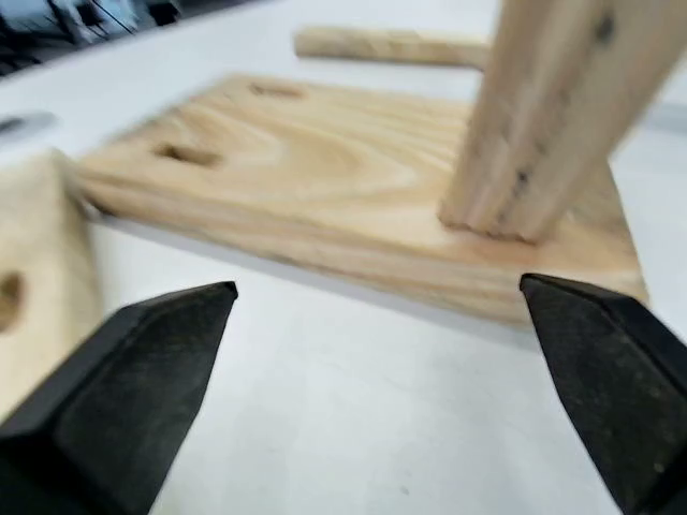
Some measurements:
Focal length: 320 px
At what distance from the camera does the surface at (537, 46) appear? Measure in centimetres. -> 9
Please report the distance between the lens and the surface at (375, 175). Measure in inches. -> 6
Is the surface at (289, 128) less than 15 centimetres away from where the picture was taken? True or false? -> False
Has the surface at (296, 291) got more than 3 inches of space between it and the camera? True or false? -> True
